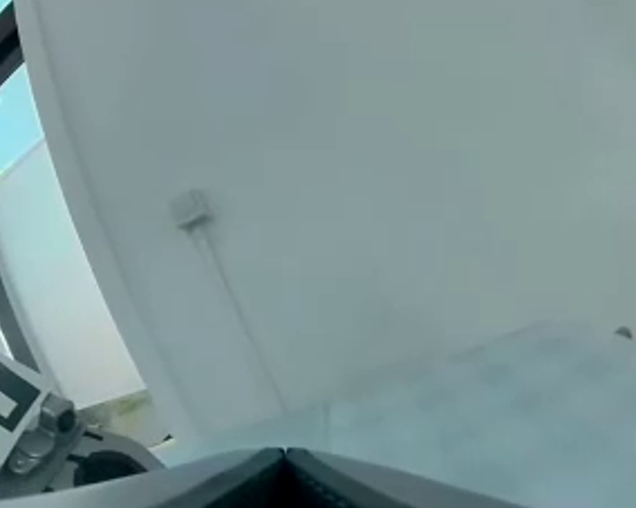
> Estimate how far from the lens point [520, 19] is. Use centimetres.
about 72.8 cm
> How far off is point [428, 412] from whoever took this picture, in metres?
about 0.425 m
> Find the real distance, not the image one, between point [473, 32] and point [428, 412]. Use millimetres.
about 871 mm
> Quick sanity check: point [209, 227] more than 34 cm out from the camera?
yes
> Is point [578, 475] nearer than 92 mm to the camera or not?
no
